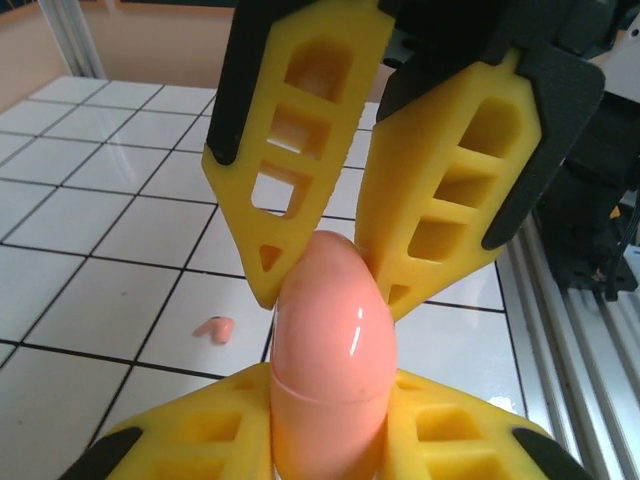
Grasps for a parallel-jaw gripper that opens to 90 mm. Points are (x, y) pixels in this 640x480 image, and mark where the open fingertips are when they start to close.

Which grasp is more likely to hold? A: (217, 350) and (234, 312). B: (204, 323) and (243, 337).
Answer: A

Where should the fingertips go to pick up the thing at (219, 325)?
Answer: [[222, 312], [223, 348]]

